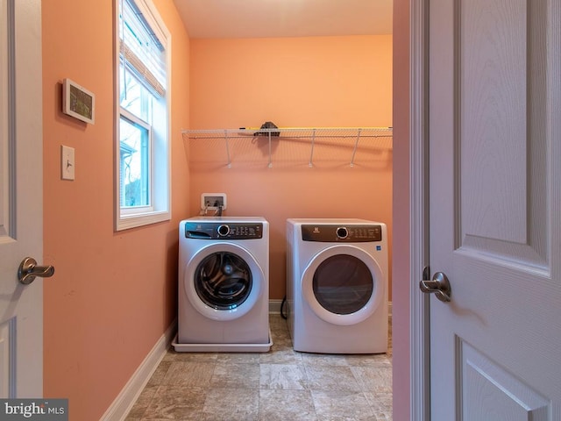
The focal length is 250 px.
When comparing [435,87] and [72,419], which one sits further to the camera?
[72,419]

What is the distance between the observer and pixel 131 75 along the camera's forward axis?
1.48 meters

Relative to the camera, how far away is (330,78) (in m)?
2.36

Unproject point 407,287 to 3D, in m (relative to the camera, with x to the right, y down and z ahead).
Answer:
(0.45, 0.27, 0.88)

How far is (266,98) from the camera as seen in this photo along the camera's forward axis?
2355 millimetres

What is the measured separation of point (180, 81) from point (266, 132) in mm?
825

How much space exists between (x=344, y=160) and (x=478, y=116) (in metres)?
1.84

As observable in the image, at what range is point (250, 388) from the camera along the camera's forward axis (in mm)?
1412

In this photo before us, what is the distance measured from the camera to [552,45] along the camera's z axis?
1.37 feet

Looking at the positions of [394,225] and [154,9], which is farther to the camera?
[154,9]

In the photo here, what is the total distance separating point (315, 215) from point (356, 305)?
915 millimetres

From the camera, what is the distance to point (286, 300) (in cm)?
226

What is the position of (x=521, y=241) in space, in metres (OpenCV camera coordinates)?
(0.45, 0.06, 0.47)

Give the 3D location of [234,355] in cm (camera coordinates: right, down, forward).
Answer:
(-32, 100, 172)

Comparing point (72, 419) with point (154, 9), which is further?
point (154, 9)

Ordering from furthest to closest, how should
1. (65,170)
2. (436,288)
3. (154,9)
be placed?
(154,9)
(65,170)
(436,288)

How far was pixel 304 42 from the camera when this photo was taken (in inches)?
92.0

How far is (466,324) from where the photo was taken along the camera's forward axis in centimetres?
58

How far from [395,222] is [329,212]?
4.61 feet

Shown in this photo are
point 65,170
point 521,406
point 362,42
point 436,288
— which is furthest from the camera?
point 362,42

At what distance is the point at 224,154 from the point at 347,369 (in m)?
1.97

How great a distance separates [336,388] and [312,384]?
14 cm

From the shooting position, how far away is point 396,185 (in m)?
0.95
